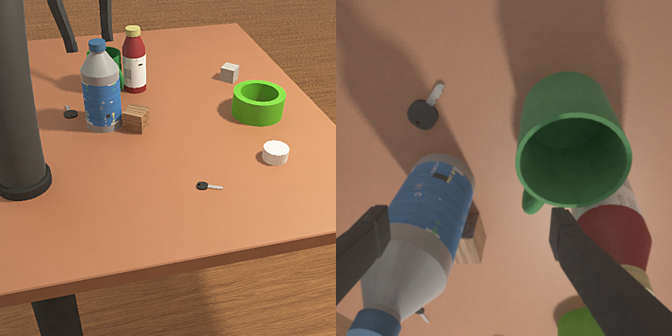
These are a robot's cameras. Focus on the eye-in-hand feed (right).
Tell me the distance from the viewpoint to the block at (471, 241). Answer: approx. 30.9 cm
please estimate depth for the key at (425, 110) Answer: approx. 27.3 cm
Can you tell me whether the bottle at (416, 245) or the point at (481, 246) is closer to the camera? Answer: the bottle at (416, 245)
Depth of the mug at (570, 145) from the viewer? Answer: approx. 27.7 cm
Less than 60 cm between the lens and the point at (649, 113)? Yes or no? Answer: yes
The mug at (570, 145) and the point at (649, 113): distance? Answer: approx. 6.8 cm
